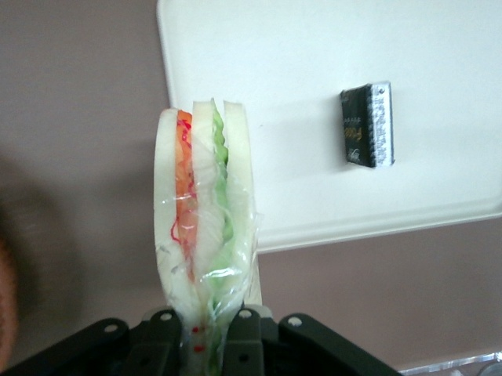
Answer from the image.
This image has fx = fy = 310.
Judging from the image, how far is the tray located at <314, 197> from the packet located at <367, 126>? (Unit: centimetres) roughly 9.4 cm
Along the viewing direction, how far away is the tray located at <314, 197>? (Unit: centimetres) roughly 32.9 cm
